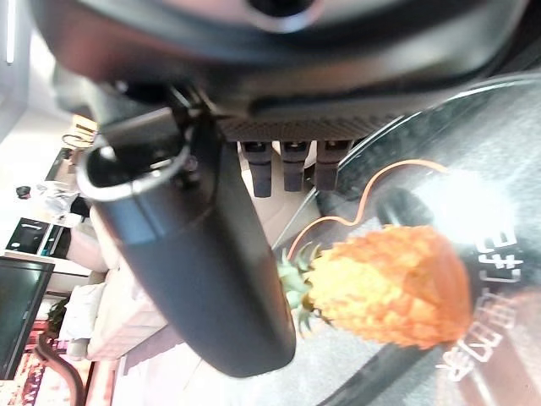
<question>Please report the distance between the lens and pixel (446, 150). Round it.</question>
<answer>24 centimetres.</answer>
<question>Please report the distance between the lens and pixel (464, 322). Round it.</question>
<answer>17 centimetres.</answer>
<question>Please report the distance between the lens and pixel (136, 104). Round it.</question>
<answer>5 centimetres.</answer>
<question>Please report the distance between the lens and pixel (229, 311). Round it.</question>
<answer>6 centimetres.</answer>
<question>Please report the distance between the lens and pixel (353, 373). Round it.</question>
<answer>27 centimetres.</answer>
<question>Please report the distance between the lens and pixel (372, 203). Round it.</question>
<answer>30 centimetres.</answer>
